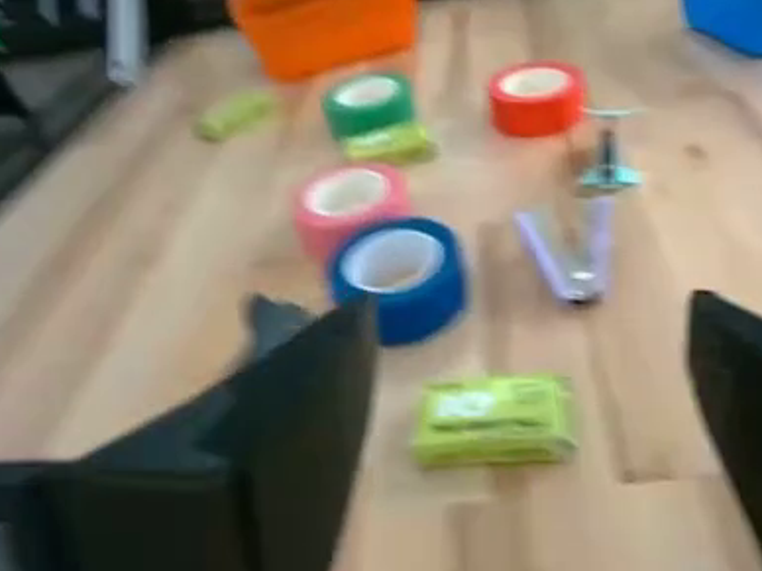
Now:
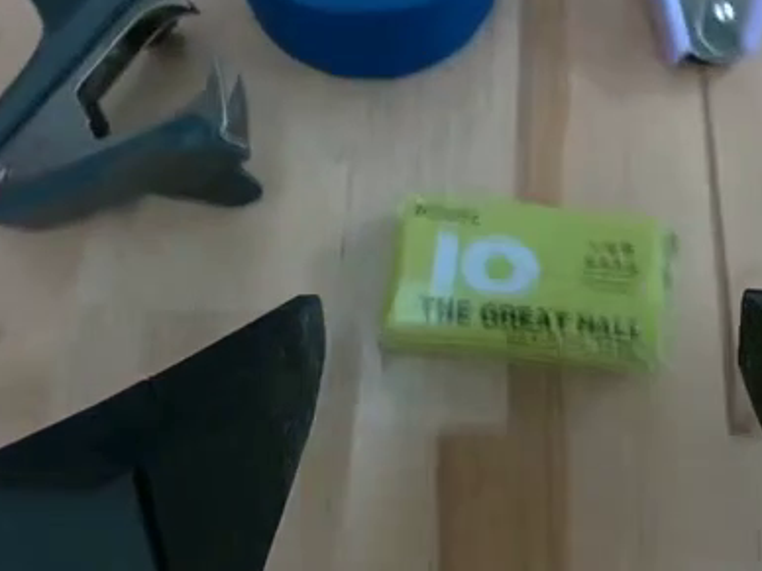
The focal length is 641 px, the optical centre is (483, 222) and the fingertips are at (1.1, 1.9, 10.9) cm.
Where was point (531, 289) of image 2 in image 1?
[489, 411]
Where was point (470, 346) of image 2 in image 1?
[461, 450]
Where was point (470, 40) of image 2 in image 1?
[455, 315]
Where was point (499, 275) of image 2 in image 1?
[472, 408]
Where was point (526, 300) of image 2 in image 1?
[487, 417]
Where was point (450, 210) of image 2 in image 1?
[447, 385]
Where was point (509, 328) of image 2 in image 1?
[478, 431]
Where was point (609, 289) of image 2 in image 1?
[529, 404]
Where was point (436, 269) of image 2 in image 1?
[440, 412]
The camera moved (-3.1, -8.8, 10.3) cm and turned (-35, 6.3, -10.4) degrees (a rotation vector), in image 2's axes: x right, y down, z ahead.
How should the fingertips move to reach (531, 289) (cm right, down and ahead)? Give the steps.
Same point in image 1: (489, 411)
Lens distortion: small
Corrected for the turn = (489, 411) rotated by (35, -6.3, 10.4) degrees = (418, -1)
Shift in y = -1 - 289 = -290 px
Pixels from centre = -1 - 222 = -223 px
Depth = (focal length · move down - pixels from centre · move ahead) / shift = (641 · (-8.8) - (-223) · 10.3) / (-290) = (-5640.8 - (-2296.9)) / (-290) = -3343.9 / (-290) = 11.5 cm
Right of the camera = (x - centre x) · depth / focal length = (531 - 483) · 11.5 / 641 = 0.9 cm
Down from the camera = (y - centre y) · depth / focal length = (289 - 222) · 11.5 / 641 = 1.2 cm
From the fingertips = (right, down, depth) - fingertips = (0.9, 1.2, 11.5) - (1.1, 1.9, 10.9) = (-0.2, -0.7, 0.6) cm
Between the fingers? maybe
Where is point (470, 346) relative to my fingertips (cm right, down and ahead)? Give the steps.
Same point in image 1: (461, 450)
Lens distortion: small
Corrected for the turn = (461, 450) rotated by (35, -6.3, 10.4) degrees = (385, 33)
Shift in y = 33 - 346 = -313 px
Pixels from centre = 33 - 222 = -189 px
Depth = (focal length · move down - pixels from centre · move ahead) / shift = (641 · (-8.8) - (-189) · 10.3) / (-313) = (-5640.8 - (-1946.7)) / (-313) = -3694.1 / (-313) = 11.8 cm
Right of the camera = (x - centre x) · depth / focal length = (470 - 483) · 11.8 / 641 = -0.2 cm
Down from the camera = (y - centre y) · depth / focal length = (346 - 222) · 11.8 / 641 = 2.3 cm
From the fingertips = (right, down, depth) - fingertips = (-0.2, 2.3, 11.8) - (1.1, 1.9, 10.9) = (-1.3, 0.4, 0.9) cm
Between the fingers? maybe
